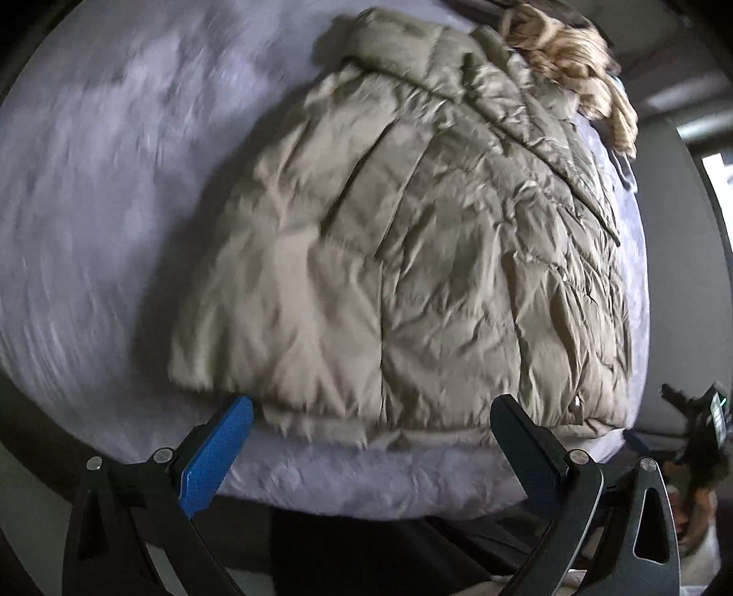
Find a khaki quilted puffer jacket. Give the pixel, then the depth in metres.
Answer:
(413, 257), 0.184 metres

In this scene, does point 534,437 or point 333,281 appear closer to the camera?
point 534,437

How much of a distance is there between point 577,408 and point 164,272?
0.333 m

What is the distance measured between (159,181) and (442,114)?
10.48 inches

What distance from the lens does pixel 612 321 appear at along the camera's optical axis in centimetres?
30.6

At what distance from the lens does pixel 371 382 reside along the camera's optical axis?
144 mm

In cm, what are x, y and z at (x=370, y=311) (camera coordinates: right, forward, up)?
(0.2, 16.2, -0.7)

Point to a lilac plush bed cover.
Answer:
[91,205]

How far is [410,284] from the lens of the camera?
17.7cm

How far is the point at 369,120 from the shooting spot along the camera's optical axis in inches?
7.95

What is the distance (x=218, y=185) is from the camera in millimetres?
180

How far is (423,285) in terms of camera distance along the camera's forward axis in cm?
17.8

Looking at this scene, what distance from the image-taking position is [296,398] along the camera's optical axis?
12.2cm

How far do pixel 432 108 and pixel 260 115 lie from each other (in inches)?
6.64

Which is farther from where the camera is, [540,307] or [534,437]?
[540,307]

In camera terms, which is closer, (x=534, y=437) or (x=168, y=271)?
(x=534, y=437)

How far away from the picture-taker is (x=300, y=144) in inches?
6.86

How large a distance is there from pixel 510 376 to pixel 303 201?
0.179m

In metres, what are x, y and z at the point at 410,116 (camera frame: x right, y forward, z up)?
(0.041, 0.231, 0.175)
